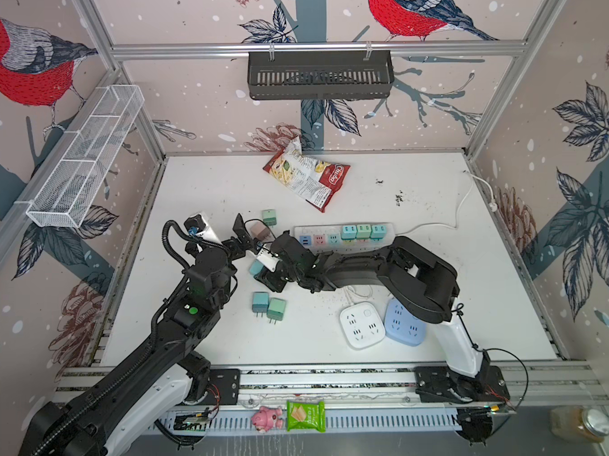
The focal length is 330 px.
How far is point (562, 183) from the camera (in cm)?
81.5
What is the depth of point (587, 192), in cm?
74.1
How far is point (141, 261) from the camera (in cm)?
96.7
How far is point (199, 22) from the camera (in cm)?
91.1
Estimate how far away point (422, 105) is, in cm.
113.2
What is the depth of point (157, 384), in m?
0.589
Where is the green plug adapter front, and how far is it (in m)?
(276, 307), 0.849 m
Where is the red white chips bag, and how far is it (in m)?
(318, 182), 1.086 m
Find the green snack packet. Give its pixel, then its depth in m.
(299, 415), 0.698 m
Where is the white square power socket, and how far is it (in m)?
(362, 327), 0.809 m
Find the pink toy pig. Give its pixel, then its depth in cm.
(266, 419), 69.0 cm
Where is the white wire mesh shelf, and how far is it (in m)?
(111, 110), 0.921 m
